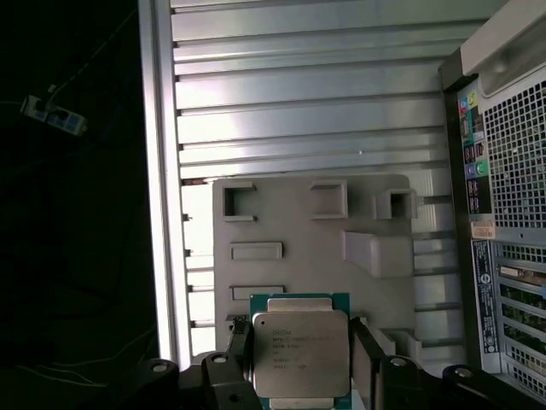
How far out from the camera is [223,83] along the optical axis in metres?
0.384

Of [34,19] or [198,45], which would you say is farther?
[34,19]

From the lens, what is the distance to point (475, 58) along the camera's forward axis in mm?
303

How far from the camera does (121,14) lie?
47.47 inches

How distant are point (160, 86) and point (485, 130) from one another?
347 millimetres

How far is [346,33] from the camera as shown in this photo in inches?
15.03

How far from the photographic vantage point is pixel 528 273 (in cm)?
30.4

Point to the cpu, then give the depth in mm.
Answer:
[300,352], 148 mm

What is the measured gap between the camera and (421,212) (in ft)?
1.229

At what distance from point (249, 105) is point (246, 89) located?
1.9 cm

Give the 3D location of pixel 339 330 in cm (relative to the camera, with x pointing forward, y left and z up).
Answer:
(14.8, -3.0, -5.2)

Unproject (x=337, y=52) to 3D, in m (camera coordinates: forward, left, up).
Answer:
(0.382, -0.075, 0.180)

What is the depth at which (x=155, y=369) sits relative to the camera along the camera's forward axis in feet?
0.338

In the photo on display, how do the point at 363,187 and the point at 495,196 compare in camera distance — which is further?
the point at 363,187

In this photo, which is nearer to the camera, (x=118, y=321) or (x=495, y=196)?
(x=495, y=196)

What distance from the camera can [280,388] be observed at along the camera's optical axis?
5.85 inches

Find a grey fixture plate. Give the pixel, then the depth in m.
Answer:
[299, 222], 0.371 m

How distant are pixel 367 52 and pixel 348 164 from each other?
12.9cm

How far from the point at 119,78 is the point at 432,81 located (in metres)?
1.147
